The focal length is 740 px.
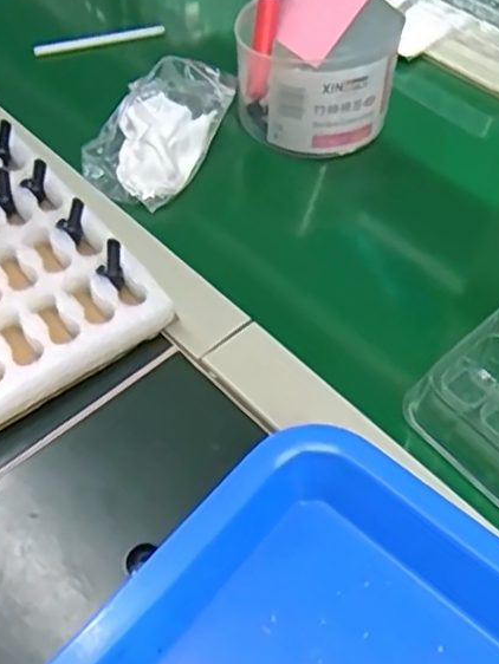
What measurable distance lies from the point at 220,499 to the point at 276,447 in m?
0.033

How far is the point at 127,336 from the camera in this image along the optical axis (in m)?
0.388

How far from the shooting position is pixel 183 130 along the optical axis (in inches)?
19.24

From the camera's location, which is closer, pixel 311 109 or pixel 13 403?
pixel 13 403

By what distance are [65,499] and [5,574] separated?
0.039 m

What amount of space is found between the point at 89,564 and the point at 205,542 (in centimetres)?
5.7

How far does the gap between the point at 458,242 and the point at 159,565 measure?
410 millimetres

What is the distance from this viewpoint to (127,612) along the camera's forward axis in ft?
0.964

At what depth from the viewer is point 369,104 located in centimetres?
48.7

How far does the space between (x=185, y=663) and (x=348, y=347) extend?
0.377 m

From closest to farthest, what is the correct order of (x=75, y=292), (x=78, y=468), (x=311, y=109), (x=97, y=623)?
(x=97, y=623) → (x=78, y=468) → (x=75, y=292) → (x=311, y=109)

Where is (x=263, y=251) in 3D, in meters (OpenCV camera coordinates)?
(0.011, -0.066, 0.593)

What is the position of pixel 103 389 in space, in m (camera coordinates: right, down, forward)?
(-0.075, 0.029, 0.387)

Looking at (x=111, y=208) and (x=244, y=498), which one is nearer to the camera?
(x=244, y=498)

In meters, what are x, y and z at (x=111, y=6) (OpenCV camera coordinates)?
(-0.142, -0.336, 0.740)

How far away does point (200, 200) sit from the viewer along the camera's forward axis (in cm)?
54.1

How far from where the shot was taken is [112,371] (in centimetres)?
39.3

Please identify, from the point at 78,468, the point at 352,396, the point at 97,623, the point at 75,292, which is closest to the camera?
the point at 97,623

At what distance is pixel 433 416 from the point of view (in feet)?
1.208

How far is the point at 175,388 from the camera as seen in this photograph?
38.7 centimetres

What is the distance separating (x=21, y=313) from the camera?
15.10 inches

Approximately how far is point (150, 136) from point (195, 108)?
0.249 feet
